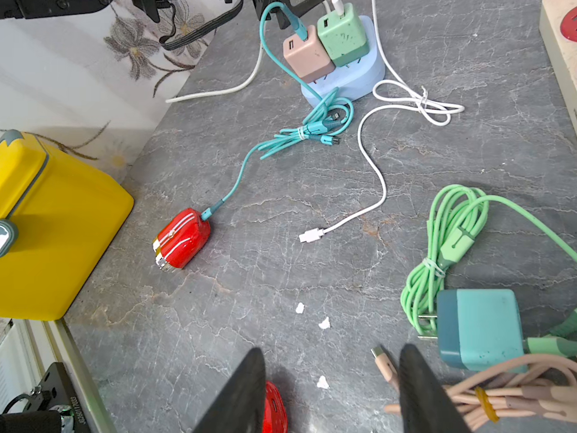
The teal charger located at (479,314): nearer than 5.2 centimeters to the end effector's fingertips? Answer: no
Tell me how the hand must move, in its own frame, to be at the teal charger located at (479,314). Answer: right: 9.0 centimeters; down: 5.6 centimeters; forward: 7.2 centimeters
